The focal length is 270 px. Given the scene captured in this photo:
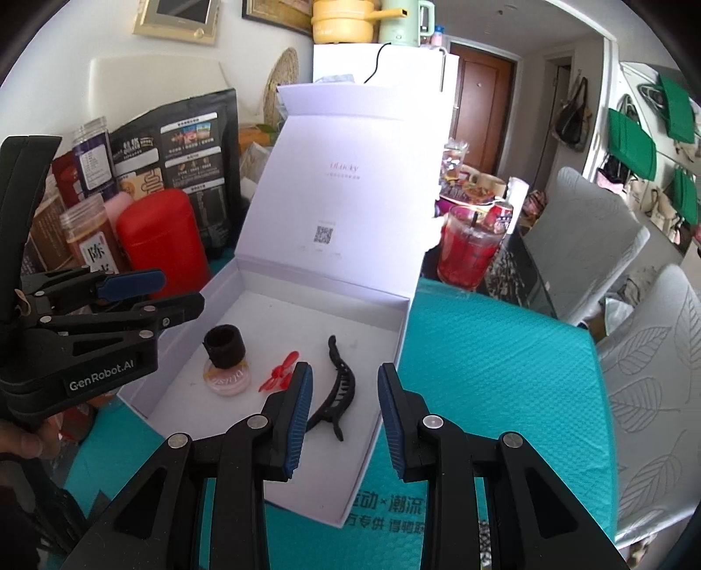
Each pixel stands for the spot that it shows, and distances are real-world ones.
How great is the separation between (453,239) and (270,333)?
0.881ft

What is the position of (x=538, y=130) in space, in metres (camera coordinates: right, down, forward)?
(2.073, -1.794, 1.894)

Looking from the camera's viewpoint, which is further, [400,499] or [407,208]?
[407,208]

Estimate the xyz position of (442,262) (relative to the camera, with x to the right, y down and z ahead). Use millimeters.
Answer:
(148, -55, 387)

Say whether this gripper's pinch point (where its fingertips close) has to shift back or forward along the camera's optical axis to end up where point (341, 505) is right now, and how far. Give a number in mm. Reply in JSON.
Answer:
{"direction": "forward", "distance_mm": 46}

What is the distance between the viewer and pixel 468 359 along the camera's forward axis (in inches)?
11.17

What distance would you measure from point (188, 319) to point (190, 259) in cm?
16.8

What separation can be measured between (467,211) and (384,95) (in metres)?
0.196

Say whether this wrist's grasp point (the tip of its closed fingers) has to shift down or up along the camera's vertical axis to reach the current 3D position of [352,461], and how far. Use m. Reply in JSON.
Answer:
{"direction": "down", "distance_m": 0.105}

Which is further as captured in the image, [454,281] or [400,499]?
[454,281]

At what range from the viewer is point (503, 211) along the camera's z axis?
17.24 inches

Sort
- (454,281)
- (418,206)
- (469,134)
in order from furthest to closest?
(469,134)
(454,281)
(418,206)

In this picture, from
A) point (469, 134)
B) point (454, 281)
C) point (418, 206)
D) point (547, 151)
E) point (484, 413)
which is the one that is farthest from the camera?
point (469, 134)

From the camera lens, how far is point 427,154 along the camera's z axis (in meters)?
0.276

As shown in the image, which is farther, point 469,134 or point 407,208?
point 469,134

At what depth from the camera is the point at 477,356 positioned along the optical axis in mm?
285

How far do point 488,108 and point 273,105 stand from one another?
3605mm

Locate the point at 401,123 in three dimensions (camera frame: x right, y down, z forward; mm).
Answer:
(73, -223, 285)

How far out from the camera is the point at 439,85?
66.2 cm

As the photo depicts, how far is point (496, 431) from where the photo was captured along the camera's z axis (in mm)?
219

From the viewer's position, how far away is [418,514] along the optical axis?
168mm

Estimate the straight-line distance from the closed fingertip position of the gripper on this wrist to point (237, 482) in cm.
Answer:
8.3

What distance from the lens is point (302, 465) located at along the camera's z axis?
0.199 metres

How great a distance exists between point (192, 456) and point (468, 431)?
247mm

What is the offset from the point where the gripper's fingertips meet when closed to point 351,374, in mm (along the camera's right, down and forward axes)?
(6, 35, 119)

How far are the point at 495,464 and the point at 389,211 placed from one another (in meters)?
0.264

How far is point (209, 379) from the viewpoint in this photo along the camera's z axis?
0.242m
